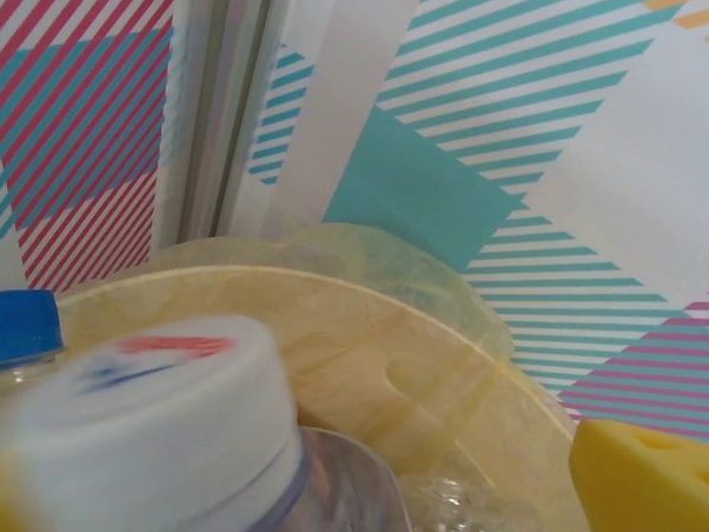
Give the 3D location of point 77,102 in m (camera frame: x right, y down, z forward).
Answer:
(-0.122, -0.071, 0.199)

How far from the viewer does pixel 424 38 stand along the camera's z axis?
20.8cm

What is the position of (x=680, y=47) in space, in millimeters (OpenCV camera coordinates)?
(117, -78, 168)

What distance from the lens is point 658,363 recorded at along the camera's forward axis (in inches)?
9.11

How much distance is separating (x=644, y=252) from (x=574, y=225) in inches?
1.25

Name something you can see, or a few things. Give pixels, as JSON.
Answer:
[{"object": "round pale-yellow bin", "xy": [362, 328]}, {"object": "white-capped clear plastic bottle", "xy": [151, 434]}]

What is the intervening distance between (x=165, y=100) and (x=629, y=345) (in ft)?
0.891

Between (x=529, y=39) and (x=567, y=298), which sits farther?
(x=567, y=298)

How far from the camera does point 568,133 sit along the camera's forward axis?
0.655 feet

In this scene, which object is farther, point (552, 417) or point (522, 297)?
point (522, 297)

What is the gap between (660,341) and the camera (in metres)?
0.225

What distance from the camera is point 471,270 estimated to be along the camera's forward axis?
25.6 centimetres

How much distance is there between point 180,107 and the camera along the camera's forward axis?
25.3cm

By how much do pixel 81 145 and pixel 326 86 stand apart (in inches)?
4.87

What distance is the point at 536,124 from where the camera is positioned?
0.204 m

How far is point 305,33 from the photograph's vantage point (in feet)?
0.767

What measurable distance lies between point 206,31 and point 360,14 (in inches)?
2.98

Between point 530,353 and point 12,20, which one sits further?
point 530,353
